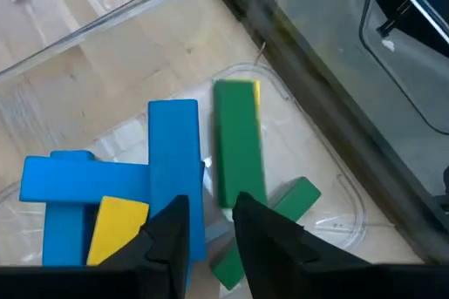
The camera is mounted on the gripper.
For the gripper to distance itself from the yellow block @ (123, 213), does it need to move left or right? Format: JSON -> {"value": "right"}
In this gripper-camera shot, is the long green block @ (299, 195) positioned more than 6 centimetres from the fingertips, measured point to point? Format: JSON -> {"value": true}
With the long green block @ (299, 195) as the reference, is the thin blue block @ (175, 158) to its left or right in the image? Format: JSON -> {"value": "left"}
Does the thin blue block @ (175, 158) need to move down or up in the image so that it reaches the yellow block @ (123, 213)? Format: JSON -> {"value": "down"}
